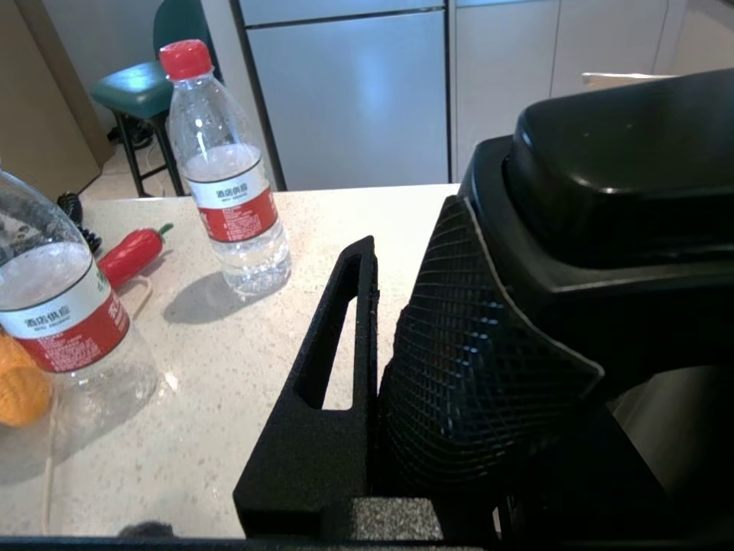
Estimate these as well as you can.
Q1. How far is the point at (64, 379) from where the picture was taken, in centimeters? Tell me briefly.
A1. From where the picture was taken, the point at (64, 379) is about 32.8 centimeters away.

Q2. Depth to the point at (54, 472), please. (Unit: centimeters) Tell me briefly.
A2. Along the camera's viewing axis, the point at (54, 472) is 33.3 centimeters out.

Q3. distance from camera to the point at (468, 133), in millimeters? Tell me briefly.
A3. The range from the camera to the point at (468, 133) is 1791 millimeters.

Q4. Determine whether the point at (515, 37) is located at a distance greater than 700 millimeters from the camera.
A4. Yes

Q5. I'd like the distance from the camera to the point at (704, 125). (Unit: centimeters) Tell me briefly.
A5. In this image, the depth of the point at (704, 125) is roughly 5.6 centimeters.

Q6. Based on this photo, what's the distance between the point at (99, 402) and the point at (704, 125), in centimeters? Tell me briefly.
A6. The distance of the point at (99, 402) from the point at (704, 125) is about 39.7 centimeters.

